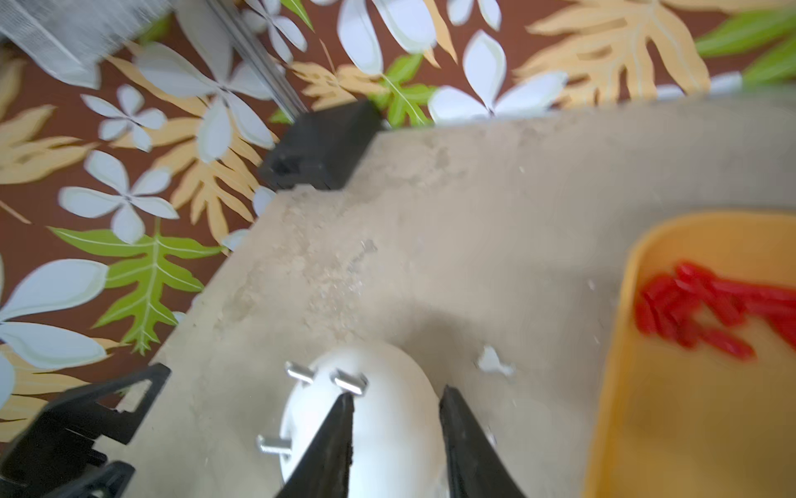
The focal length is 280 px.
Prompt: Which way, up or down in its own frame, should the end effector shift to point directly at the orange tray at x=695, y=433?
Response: down

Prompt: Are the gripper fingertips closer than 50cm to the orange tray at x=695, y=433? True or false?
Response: true

